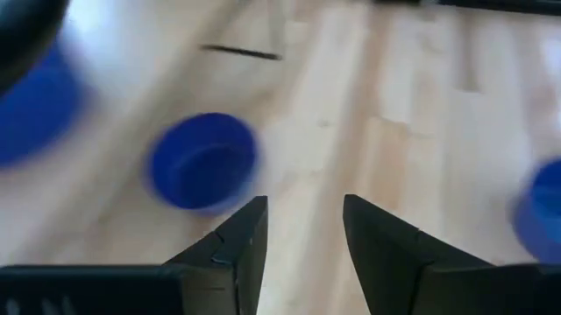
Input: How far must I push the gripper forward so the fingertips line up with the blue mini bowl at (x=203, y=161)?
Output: 231 millimetres ahead.
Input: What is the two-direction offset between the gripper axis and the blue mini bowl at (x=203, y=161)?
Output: You'd move 108 millimetres left and 65 millimetres down.
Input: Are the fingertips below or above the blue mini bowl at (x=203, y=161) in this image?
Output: The fingertips appear below the blue mini bowl at (x=203, y=161) in the image.
